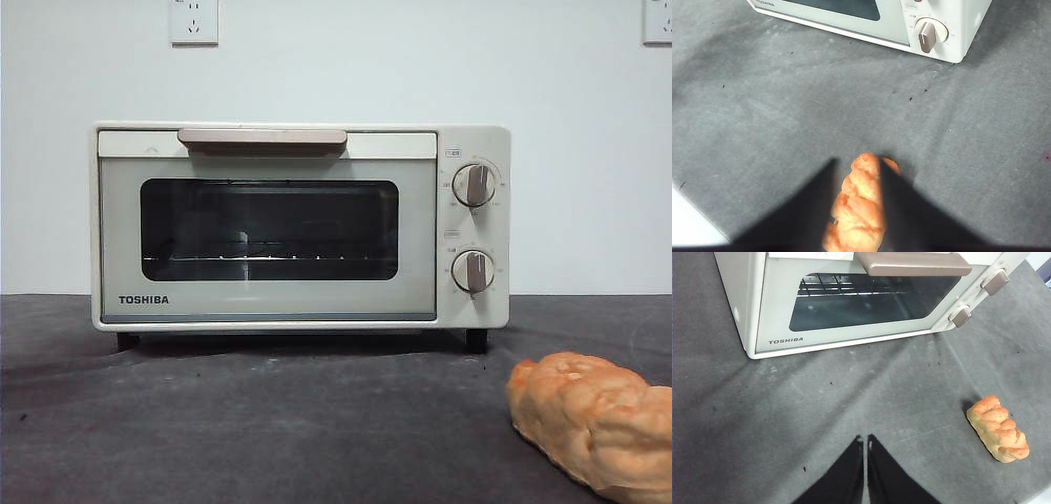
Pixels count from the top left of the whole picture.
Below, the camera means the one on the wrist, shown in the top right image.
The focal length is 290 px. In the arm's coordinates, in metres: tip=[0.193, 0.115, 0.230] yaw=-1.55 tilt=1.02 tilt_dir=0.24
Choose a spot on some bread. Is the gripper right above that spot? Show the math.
Bread: pixel (857, 206)
Where the gripper would land: (924, 243)
Gap right in the picture: about -0.055 m
Gap up in the picture: about 0.028 m
Picture right, in the arm's axes = (cos(yaw), sin(yaw)) = (cos(-1.55), sin(-1.55)) = (0.021, -1.000)
Picture up, in the arm's axes = (-sin(yaw), cos(yaw)) = (1.000, 0.021)
Move = gap right * picture right + gap up * picture up = -0.055 * (0.021, -1.000) + 0.028 * (1.000, 0.021) = (0.027, 0.056) m
New position = tip + move = (0.193, 0.115) + (0.027, 0.056) = (0.220, 0.171) m
Length of the move = sqrt(0.027^2 + 0.056^2) = 0.062 m
Lined up (within 0.02 m)? 0.062 >= 0.02, so no
